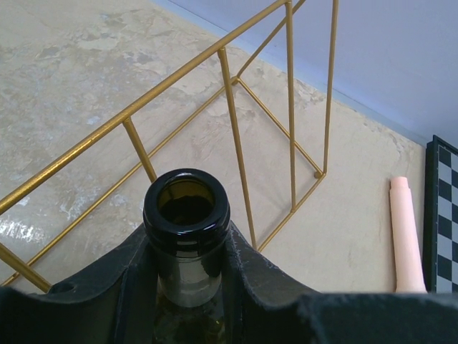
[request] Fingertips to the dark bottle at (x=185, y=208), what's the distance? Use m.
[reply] Around 0.035 m
